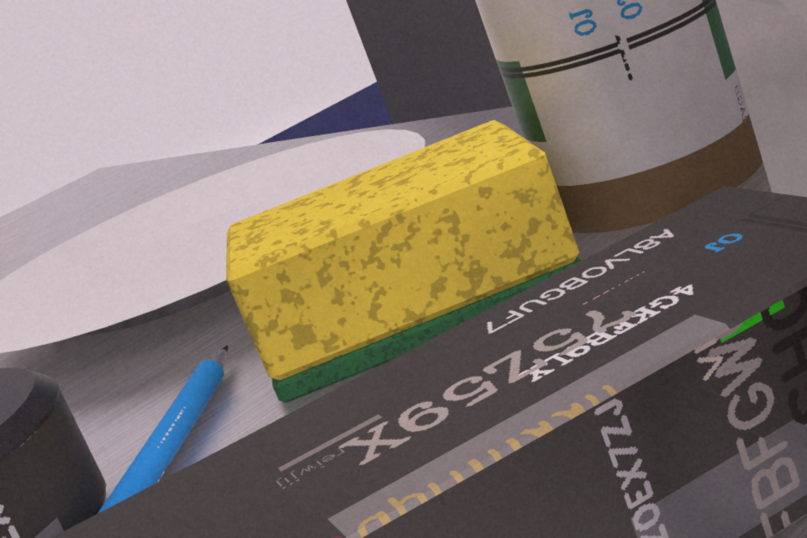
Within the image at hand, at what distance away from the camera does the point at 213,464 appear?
0.675ft

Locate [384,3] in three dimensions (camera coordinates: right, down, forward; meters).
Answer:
(-0.015, -0.208, 0.988)

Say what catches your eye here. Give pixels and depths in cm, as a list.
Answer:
- sponge [396, 255]: 31.5 cm

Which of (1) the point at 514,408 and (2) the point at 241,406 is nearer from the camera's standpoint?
(1) the point at 514,408

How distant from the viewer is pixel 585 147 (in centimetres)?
34.7

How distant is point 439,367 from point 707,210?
0.062 metres

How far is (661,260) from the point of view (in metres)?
0.218

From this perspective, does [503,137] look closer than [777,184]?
No

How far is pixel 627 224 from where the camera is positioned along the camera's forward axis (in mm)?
351

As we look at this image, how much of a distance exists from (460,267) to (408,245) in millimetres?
15

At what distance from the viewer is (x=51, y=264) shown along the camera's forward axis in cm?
54.3

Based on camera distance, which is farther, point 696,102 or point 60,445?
point 696,102

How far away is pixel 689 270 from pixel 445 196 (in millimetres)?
112

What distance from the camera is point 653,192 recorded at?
34.6cm

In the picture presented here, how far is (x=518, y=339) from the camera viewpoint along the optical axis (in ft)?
0.683

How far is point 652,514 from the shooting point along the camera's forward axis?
0.184 meters

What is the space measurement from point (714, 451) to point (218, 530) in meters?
0.073

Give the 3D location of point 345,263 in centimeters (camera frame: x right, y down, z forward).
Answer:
(-1.4, -0.1, 31.4)
